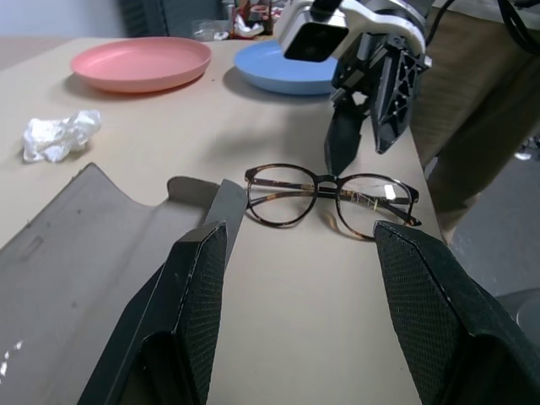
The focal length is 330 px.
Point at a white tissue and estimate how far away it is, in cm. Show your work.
Location: (49, 139)
Edges: (24, 143), (96, 131)
Size in the image = sqrt((96 - 24)**2 + (143 - 131)**2) = 73 px
Real size ~ 6.8 cm
Distance = focal length * real size / size in the image = 330 * 6.8 / 73 = 30.7 cm
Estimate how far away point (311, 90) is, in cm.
40.5
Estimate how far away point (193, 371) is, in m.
0.066
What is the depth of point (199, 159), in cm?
30.5
